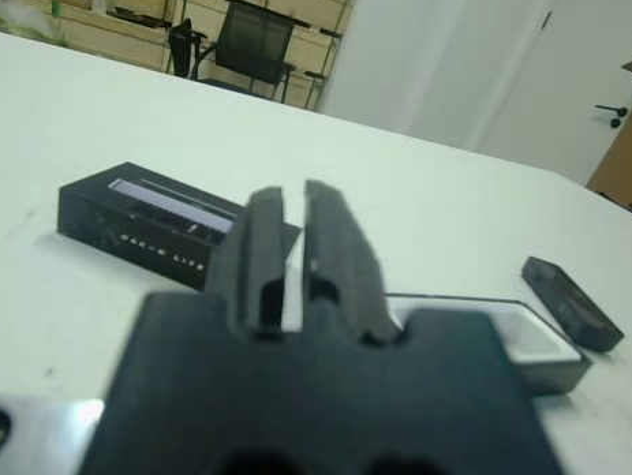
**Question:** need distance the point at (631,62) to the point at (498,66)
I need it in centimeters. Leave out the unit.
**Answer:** 79

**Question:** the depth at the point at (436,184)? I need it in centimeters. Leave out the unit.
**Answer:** 51

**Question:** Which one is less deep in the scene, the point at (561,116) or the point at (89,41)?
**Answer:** point at (89,41)

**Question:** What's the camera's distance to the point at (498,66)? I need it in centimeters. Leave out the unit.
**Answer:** 290

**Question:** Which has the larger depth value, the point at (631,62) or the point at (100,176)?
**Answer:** point at (631,62)

